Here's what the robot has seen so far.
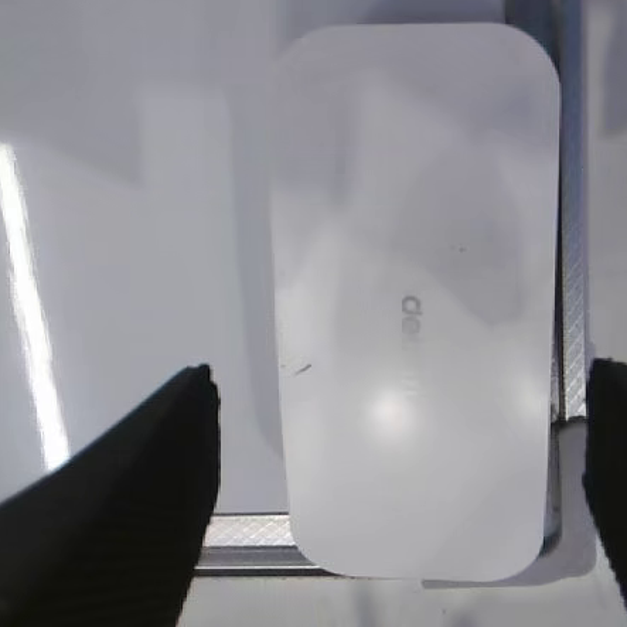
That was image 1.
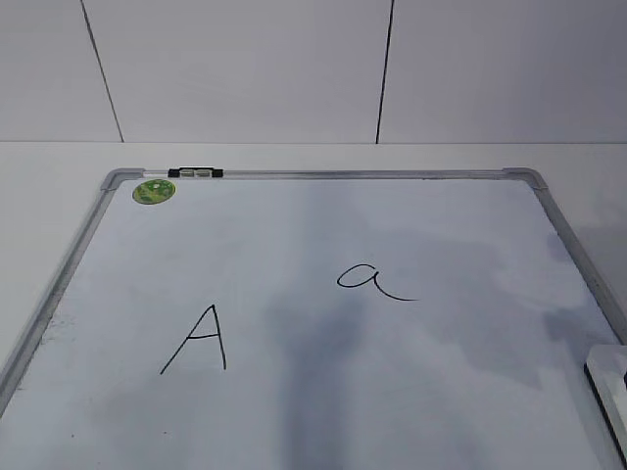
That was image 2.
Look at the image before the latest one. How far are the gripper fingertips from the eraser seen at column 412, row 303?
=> 1.8 inches
